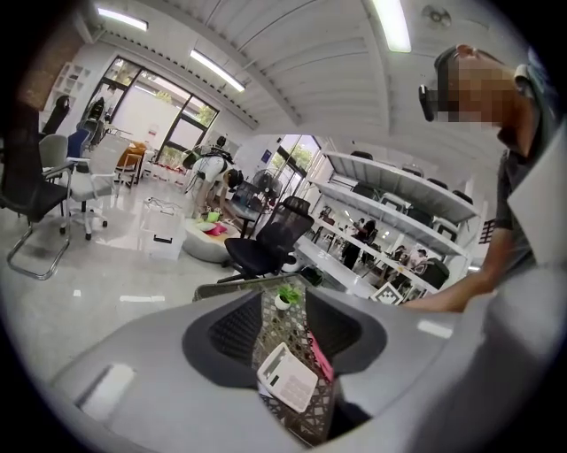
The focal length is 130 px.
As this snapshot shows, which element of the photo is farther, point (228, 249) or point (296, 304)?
point (228, 249)

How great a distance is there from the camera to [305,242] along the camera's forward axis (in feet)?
5.962

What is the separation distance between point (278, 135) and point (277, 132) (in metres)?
1.516

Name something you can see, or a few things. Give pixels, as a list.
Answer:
- calculator [289,380]

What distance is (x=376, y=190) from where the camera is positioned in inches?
51.29

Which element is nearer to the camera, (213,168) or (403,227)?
(403,227)

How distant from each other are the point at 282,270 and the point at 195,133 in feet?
13.942

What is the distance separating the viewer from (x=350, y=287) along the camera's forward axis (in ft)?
3.778

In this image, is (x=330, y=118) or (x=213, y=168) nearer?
(x=213, y=168)

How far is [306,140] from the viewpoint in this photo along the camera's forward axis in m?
5.851

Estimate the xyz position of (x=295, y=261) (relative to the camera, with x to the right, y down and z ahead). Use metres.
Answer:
(0.129, 0.476, 1.691)

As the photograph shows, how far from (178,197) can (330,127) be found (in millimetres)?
3412

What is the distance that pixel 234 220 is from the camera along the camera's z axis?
2.718 meters

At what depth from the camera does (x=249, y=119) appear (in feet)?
11.108

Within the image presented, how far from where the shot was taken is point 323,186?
1547 millimetres

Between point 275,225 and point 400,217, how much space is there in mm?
1252

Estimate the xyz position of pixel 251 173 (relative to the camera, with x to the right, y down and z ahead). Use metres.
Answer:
(-1.193, -1.783, 4.379)

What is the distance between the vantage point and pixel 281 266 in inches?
46.21
